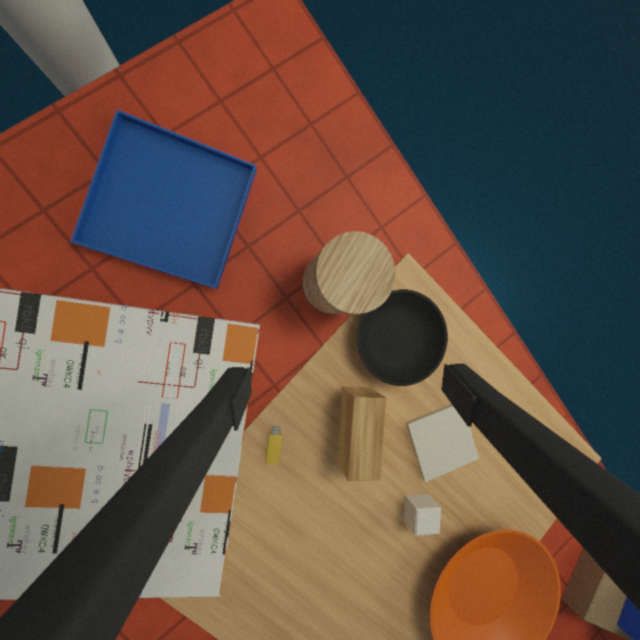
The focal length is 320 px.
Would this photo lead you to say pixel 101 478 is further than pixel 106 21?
No

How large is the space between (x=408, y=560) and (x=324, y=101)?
468 millimetres

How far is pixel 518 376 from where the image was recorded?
346 mm

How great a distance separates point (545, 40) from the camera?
49.02 inches

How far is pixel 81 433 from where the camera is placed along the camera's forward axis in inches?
9.88

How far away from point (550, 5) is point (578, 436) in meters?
1.744

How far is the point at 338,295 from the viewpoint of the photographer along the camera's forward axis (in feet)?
0.756

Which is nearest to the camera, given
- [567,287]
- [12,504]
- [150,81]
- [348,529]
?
[12,504]

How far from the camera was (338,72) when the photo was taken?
30.7 centimetres

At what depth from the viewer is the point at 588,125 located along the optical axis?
1.288 metres

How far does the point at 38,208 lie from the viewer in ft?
0.863

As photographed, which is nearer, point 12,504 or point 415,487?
point 12,504

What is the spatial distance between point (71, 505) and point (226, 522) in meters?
0.122

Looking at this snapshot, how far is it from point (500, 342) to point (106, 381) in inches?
14.91

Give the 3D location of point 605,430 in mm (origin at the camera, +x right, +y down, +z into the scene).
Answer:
(1200, 464, 1331)

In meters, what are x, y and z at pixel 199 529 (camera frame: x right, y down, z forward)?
(-0.102, 0.178, 0.269)

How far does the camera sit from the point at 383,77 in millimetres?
1128

